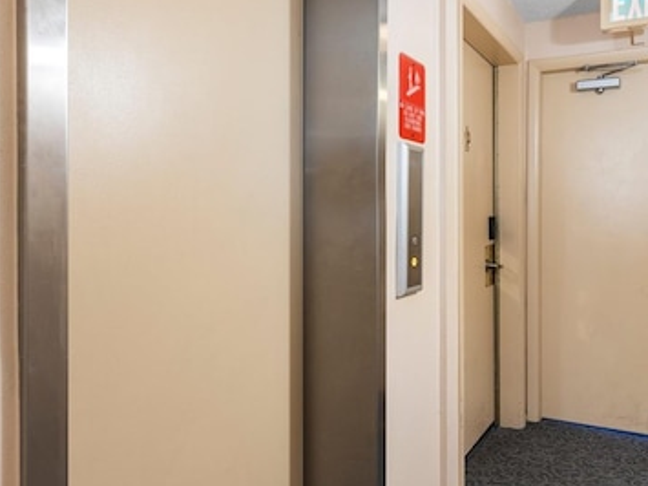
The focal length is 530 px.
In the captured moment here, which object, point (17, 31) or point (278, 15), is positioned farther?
point (278, 15)

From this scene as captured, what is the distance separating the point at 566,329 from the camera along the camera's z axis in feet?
9.64

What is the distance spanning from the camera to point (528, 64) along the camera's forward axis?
288 centimetres

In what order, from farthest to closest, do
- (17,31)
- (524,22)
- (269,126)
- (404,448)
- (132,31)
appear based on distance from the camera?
1. (524,22)
2. (404,448)
3. (269,126)
4. (132,31)
5. (17,31)

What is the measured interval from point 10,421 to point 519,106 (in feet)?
9.02

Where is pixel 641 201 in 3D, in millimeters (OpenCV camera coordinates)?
(1742, -222, 2649)

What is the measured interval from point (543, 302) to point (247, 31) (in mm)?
2364

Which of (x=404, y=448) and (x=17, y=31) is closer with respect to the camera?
(x=17, y=31)

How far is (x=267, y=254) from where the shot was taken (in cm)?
152

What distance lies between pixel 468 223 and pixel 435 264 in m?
0.82

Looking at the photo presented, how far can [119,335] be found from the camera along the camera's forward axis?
116 centimetres

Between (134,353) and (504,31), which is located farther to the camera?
(504,31)

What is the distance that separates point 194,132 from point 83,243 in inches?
14.2

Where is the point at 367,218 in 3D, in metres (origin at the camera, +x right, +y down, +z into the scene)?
(0.13, -0.07, 1.52)

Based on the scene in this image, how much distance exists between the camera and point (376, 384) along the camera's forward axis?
5.14 ft

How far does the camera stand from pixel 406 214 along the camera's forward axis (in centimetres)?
169

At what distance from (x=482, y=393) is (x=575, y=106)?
171cm

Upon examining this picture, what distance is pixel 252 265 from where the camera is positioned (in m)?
1.47

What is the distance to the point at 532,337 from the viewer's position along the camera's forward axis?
117 inches

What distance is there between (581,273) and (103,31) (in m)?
2.67

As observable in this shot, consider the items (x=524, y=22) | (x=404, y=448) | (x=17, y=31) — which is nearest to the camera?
(x=17, y=31)

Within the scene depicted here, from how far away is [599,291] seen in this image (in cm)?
282

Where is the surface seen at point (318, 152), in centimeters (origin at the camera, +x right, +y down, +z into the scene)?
(-1, -27, 158)
